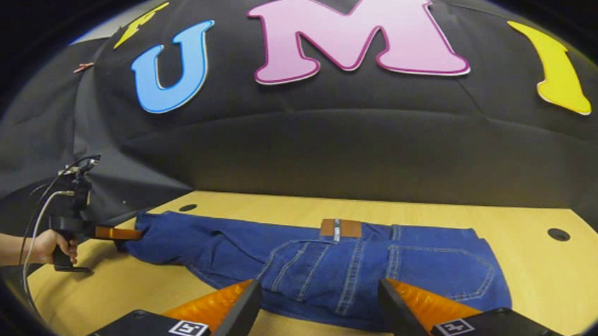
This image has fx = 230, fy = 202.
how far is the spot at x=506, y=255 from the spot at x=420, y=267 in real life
17.8 cm
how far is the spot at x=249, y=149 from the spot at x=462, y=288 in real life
54.1 cm
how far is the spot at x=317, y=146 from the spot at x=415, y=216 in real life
26.5 cm
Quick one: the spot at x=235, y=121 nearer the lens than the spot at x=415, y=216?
no
